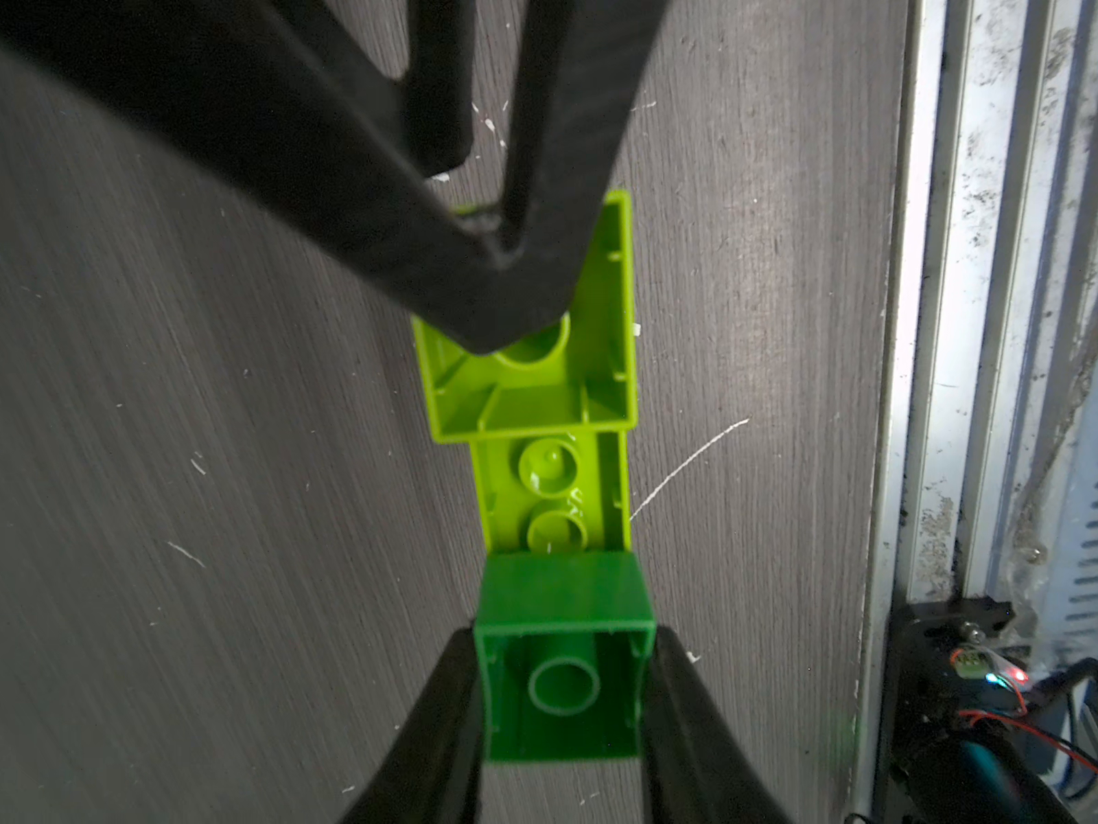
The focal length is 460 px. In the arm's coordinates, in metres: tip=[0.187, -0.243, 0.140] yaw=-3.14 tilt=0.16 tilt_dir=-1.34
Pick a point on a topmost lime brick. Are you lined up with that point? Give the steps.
Topmost lime brick: at (571, 384)
Where the gripper would land: (563, 418)
Error right in the image ≈ 0.004 m
Error up in the image ≈ 0.052 m
Image right, in the arm's axes = (cos(yaw), sin(yaw)) = (cos(-3.14), sin(-3.14)) = (-1.000, -0.002)
Image up, in the arm's axes = (-sin(yaw), cos(yaw)) = (0.002, -1.000)
Move = error right × image right + error up × image up = 0.004 × (-1.000, -0.002) + 0.052 × (0.002, -1.000) = (-0.004, -0.052) m
Target = tip + move = (0.187, -0.243) + (-0.004, -0.052) = (0.183, -0.295) m
Distance to move = √((-0.004)² + (-0.052)²) = 0.052 m
Lined up (within 0.02 m)? 0.052 ≥ 0.02, so no
